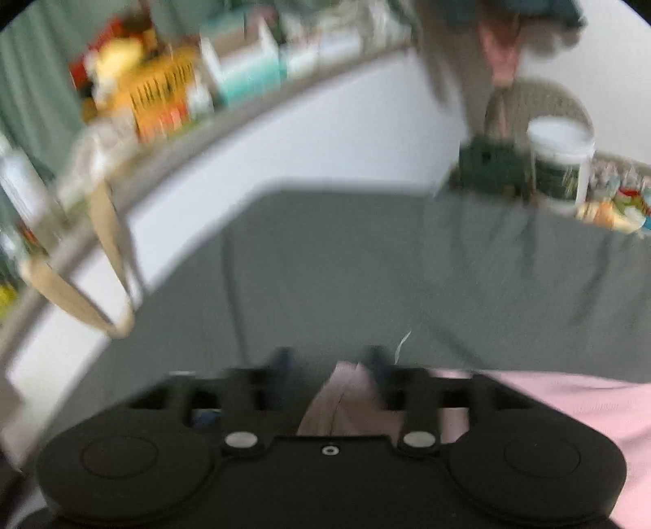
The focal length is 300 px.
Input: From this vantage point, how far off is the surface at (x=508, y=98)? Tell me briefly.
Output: It's 89.5 cm away.
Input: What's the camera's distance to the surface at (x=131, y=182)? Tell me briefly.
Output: That's 35.4 cm.
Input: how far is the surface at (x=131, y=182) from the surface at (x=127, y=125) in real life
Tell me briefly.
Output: Somewhere around 33.5 cm.
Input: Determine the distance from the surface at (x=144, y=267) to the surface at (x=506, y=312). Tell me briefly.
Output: Close to 48.2 cm.
